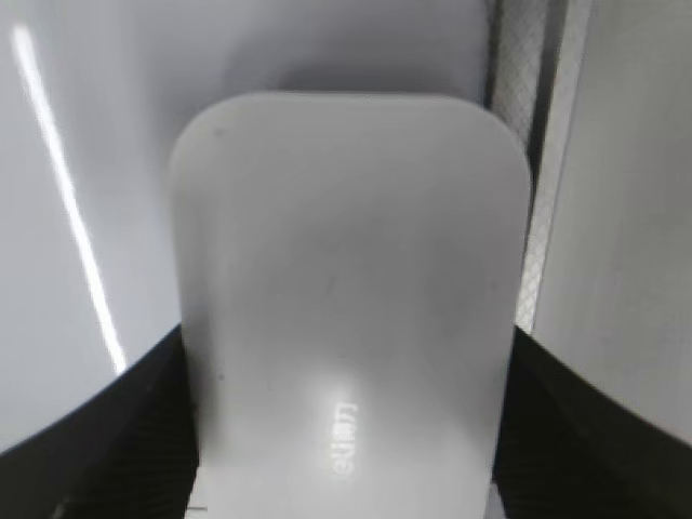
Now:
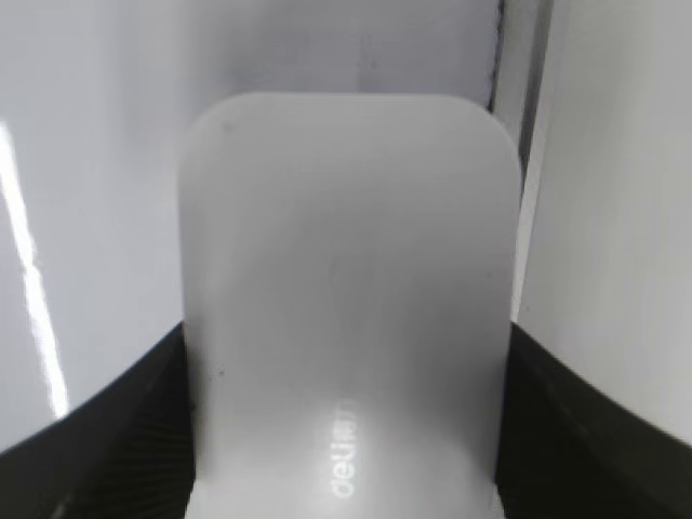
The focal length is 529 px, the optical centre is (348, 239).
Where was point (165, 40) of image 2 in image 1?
out of view
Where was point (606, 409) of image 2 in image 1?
on the gripper
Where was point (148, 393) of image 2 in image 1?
on the gripper
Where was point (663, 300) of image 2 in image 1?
out of view
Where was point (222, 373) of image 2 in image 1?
moved
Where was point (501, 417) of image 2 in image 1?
on the gripper
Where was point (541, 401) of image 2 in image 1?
on the gripper
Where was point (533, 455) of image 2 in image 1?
on the gripper
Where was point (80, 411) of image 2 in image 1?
on the gripper
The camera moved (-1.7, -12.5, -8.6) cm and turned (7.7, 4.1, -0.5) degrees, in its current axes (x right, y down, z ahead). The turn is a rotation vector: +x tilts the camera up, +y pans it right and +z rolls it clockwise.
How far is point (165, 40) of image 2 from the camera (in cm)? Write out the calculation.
Match in image 1: out of view, so can't triangulate
Estimated depth ≈ 15.4 cm
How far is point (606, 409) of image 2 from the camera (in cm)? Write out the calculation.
Match in image 1: it moves with the camera, so can't triangulate
Estimated depth ≈ 8.0 cm
